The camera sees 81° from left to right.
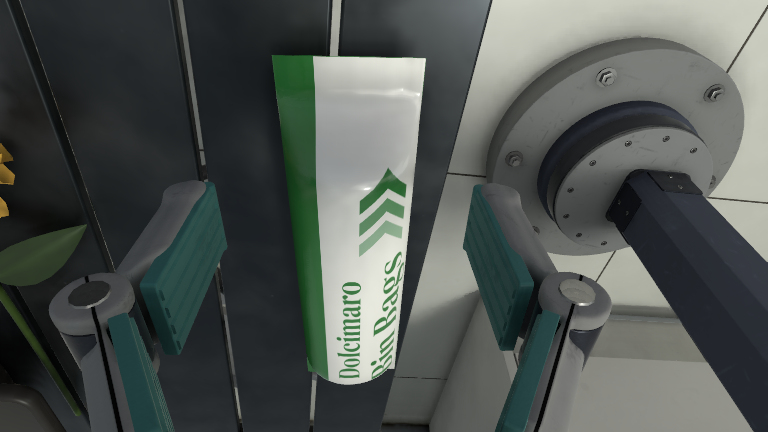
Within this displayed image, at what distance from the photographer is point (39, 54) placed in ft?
0.563

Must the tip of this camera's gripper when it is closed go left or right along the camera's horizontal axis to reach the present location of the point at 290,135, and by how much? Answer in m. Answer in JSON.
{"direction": "left", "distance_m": 0.021}

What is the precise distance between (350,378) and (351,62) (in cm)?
15.1

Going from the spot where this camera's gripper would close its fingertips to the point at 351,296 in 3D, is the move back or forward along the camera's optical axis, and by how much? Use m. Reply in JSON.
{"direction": "forward", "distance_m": 0.049}

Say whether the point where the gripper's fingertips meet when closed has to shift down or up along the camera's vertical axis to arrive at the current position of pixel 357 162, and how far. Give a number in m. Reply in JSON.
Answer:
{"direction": "up", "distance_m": 0.022}

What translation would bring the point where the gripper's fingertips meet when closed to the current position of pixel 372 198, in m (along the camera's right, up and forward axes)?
(0.007, 0.010, 0.019)

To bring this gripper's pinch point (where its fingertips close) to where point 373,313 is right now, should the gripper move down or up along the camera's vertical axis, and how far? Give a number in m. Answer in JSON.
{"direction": "down", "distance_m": 0.039}

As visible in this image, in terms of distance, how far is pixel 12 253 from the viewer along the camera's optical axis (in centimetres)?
20.7

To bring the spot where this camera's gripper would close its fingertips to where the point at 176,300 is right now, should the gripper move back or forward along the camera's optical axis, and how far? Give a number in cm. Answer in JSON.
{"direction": "back", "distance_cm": 3.0}

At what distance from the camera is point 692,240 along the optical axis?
0.496 m

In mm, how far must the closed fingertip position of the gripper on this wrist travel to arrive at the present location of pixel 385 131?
42

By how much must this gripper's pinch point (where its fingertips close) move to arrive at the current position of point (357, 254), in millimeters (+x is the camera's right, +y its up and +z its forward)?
(1, -11, 35)

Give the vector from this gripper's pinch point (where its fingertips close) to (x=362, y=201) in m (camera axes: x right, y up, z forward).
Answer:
(0.004, 0.009, 0.019)

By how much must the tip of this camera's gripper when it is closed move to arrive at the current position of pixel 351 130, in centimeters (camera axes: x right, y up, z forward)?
(0.0, 3.4, 2.1)

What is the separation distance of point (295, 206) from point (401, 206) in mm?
40

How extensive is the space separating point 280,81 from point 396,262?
8.3 cm

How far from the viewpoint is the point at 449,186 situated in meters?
0.740

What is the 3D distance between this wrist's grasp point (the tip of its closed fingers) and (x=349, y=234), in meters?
0.028

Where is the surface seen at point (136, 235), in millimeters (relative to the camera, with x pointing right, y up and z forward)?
(-127, -10, 230)

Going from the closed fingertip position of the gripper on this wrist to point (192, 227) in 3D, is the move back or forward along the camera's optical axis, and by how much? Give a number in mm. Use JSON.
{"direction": "back", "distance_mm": 19}
